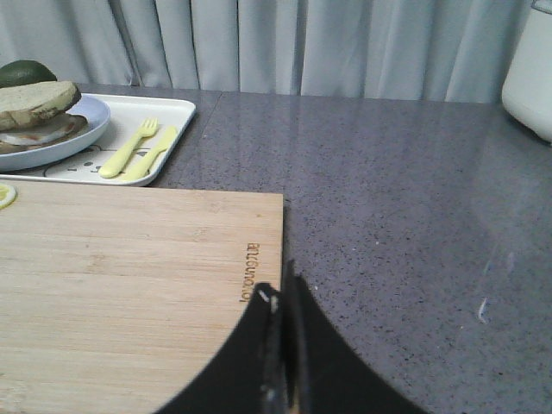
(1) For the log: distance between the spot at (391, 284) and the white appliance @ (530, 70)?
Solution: 41.5 centimeters
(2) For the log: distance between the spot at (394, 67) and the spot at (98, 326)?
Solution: 61.9 centimeters
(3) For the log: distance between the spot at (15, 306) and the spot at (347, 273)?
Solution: 24.5 centimeters
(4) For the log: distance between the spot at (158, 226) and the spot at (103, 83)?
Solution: 50.4 centimeters
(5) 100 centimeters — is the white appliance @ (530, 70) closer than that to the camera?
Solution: Yes
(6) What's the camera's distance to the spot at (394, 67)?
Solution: 71.7 centimeters
